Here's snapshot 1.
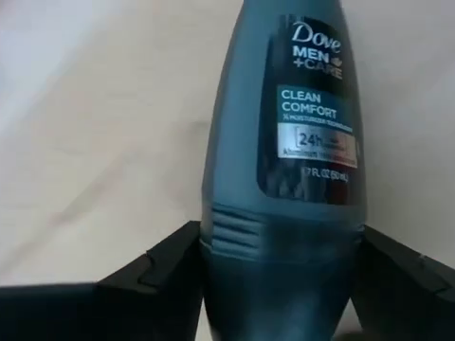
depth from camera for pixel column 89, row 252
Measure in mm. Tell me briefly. Its depth is about 144 millimetres.
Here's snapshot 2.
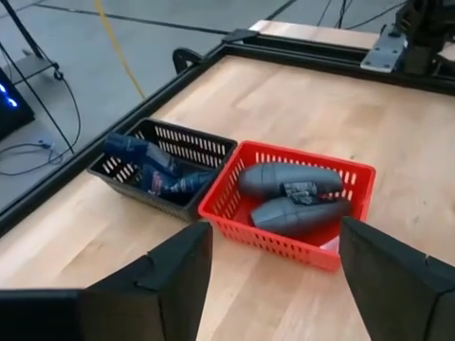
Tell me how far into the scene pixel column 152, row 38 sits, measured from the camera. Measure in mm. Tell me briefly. That's 3149 millimetres.
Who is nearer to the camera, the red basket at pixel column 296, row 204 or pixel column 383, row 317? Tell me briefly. Pixel column 383, row 317 sits closer.
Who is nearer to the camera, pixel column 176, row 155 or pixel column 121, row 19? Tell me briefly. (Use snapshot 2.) Going with pixel column 176, row 155.
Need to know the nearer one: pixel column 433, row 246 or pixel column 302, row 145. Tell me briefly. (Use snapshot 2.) The closer one is pixel column 433, row 246.
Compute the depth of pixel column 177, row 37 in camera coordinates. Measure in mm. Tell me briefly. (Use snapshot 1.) Maybe 122 millimetres.
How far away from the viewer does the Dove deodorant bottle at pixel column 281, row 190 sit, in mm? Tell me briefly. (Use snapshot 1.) It's about 76 millimetres away.
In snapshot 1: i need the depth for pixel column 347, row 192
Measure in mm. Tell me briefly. Roughly 80 millimetres.
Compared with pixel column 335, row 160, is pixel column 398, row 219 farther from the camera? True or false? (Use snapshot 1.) True
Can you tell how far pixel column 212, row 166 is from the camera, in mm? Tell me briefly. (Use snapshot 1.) 86 millimetres.
